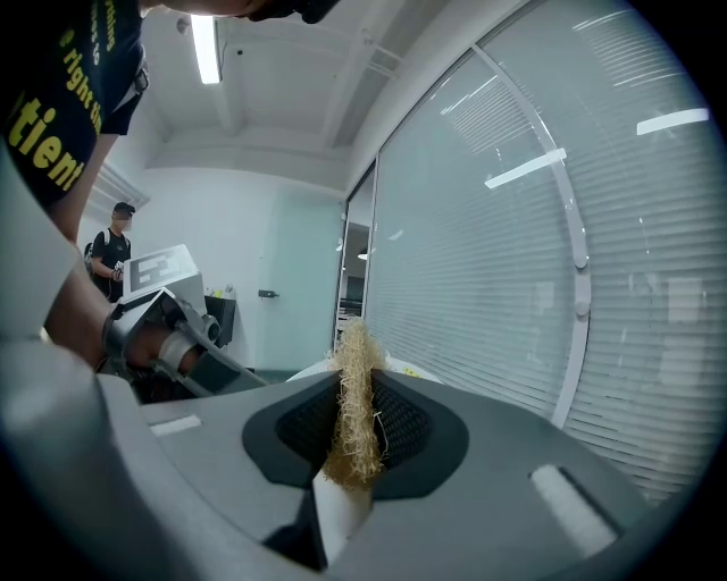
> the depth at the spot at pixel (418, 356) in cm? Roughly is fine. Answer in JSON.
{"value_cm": 67}
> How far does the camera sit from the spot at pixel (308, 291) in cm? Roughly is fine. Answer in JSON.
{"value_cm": 195}
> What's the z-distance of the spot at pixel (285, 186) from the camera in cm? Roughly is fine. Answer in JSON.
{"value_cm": 187}
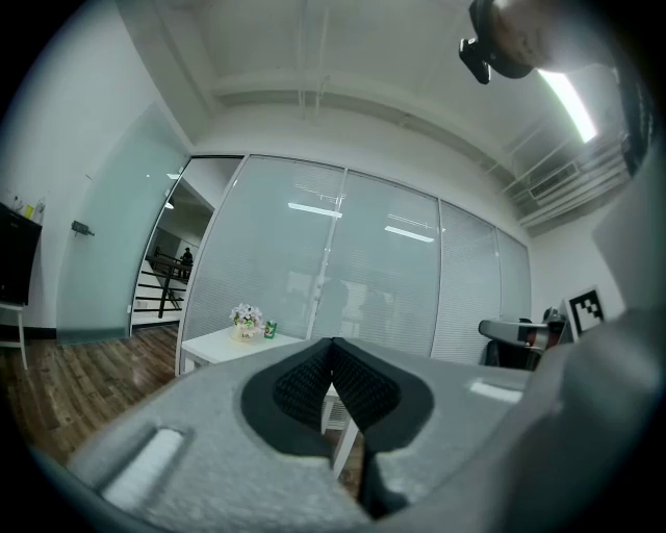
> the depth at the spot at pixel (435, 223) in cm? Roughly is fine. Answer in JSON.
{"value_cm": 145}
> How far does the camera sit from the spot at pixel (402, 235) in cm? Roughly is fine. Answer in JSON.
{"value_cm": 137}
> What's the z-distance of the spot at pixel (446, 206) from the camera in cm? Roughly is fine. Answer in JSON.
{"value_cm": 152}
